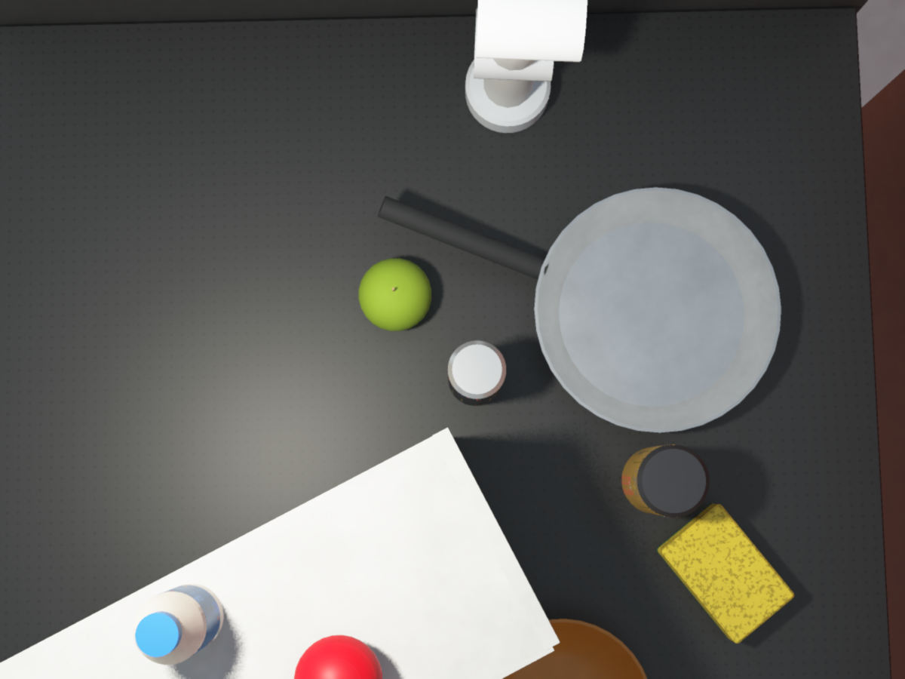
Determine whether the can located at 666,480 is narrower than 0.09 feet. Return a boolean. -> False
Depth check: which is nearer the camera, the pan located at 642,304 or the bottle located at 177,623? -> The bottle.
